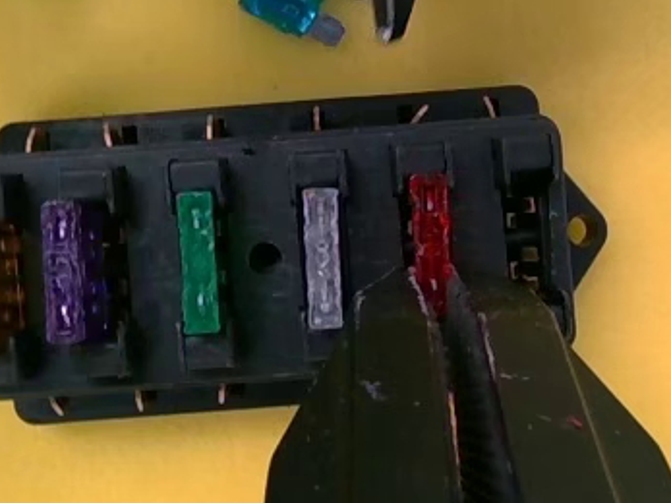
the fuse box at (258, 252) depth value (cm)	12.1
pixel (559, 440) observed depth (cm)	6.4
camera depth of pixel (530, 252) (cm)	12.0
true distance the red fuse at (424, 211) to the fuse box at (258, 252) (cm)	2.8
